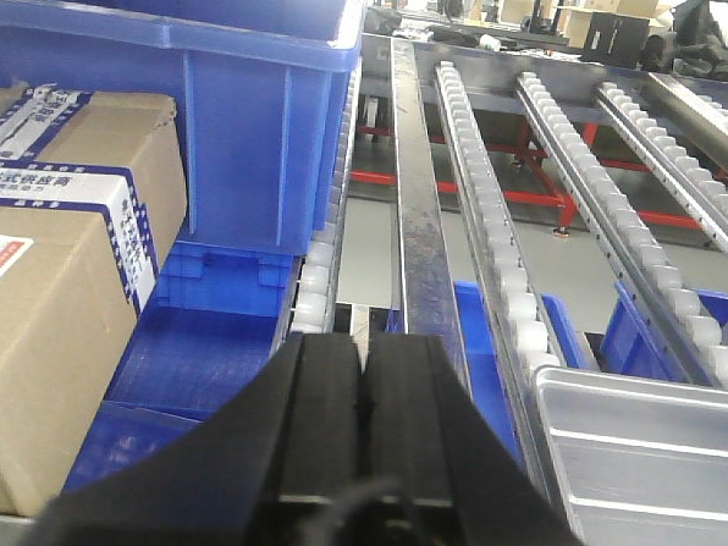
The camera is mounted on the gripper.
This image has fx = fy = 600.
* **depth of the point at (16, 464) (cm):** 23.4
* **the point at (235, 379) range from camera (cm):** 97.3
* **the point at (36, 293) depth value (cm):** 24.3
